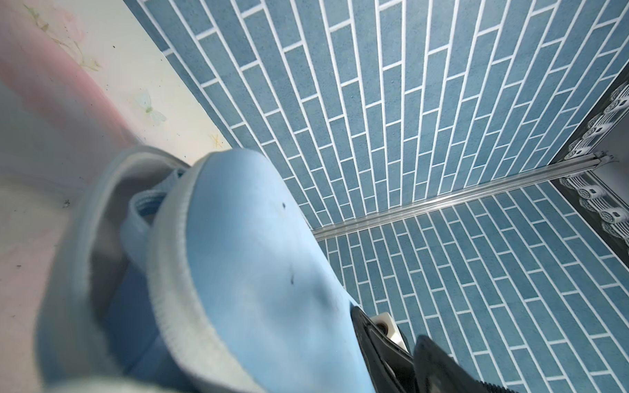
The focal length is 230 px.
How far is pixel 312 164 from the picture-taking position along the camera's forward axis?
602 mm

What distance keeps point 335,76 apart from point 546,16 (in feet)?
1.175

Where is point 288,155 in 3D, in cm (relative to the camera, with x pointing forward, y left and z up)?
(56.8, 6.5, 9.0)

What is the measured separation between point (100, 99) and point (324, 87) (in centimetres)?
33.4

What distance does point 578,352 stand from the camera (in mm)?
515

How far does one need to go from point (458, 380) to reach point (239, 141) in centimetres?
52.9

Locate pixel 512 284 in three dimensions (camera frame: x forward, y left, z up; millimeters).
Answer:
(615, -529, -221)

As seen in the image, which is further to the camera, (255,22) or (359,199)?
(359,199)

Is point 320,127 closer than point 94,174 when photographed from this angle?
No

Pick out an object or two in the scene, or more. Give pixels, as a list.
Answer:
- blue sleeve (257, 272)
- light blue umbrella (132, 320)

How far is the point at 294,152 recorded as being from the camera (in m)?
0.563

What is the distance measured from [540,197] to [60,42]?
1.052 meters

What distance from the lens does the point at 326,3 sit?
36.2 cm

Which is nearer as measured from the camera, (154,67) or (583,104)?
(154,67)

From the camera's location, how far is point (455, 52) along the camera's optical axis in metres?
0.435

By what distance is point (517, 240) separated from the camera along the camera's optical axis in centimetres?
66.7

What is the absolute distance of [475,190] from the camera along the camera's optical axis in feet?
2.475

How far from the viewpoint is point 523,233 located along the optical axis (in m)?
0.672
